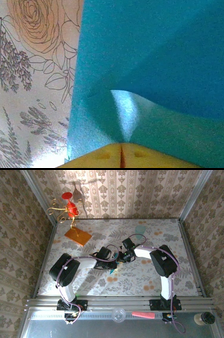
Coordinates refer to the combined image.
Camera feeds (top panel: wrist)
<question>please estimate depth for the paper @ [184, 42]
(Unit: cm)</question>
<answer>5.9 cm</answer>
<question>please estimate depth for the surface at [95, 157]
(Unit: cm)</question>
<answer>7.9 cm</answer>
<question>please estimate depth for the surface at [195, 11]
(Unit: cm)</question>
<answer>5.4 cm</answer>
<question>please estimate depth for the surface at [141, 87]
(Unit: cm)</question>
<answer>7.3 cm</answer>
<question>please estimate depth for the surface at [21, 103]
(Unit: cm)</question>
<answer>13.8 cm</answer>
<question>please estimate depth for the surface at [44, 84]
(Unit: cm)</question>
<answer>11.5 cm</answer>
<question>Does the gap between the lens and the surface at [45, 46] exceed 6.7 cm?</question>
<answer>yes</answer>
<question>How far apart, point to point, are the paper @ [184, 42] and the surface at [21, 103], in cm?</question>
<answer>10.9 cm</answer>
